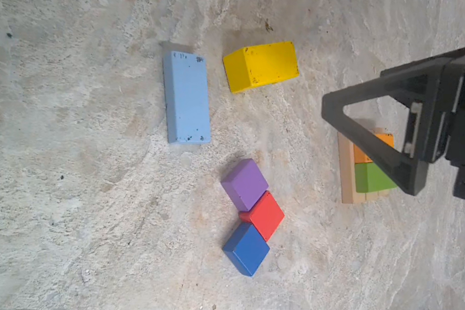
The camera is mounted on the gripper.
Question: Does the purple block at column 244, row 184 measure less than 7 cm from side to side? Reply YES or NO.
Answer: YES.

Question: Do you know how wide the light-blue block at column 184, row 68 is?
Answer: 3.2 cm.

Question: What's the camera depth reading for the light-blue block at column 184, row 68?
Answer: 25.6 cm.

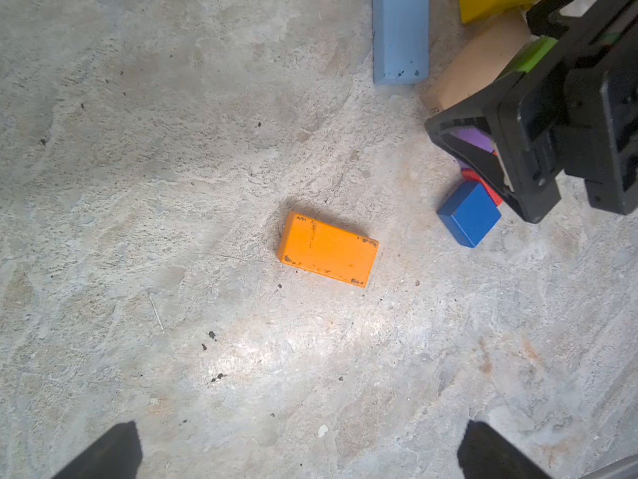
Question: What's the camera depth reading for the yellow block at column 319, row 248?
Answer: 20.5 cm.

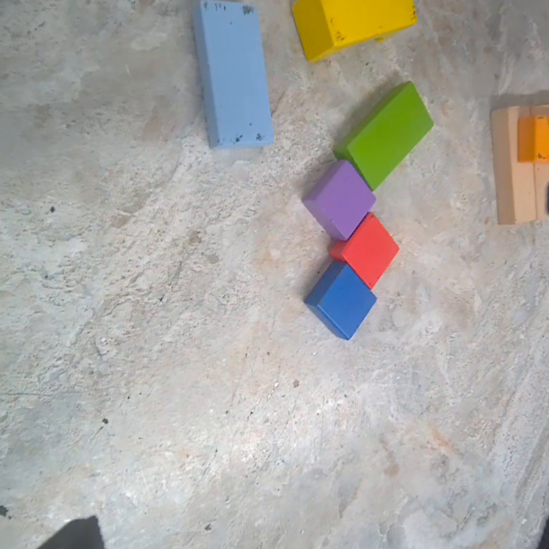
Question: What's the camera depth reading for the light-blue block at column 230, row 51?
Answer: 21.8 cm.

